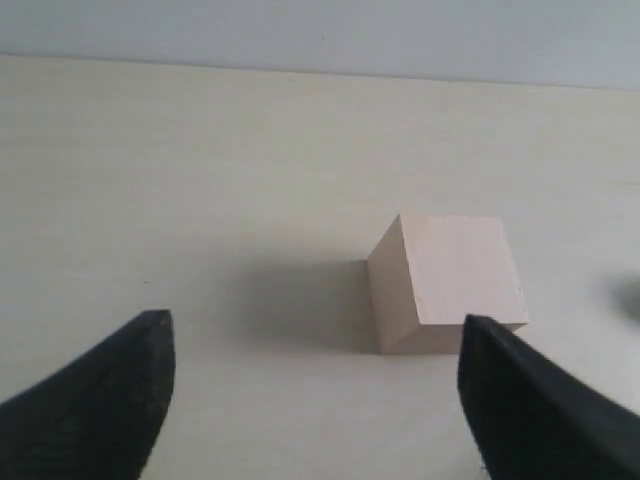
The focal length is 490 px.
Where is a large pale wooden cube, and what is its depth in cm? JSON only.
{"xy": [447, 283], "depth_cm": 32.3}
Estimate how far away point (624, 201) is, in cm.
51.1
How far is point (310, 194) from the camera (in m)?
0.43
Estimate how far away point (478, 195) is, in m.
0.47
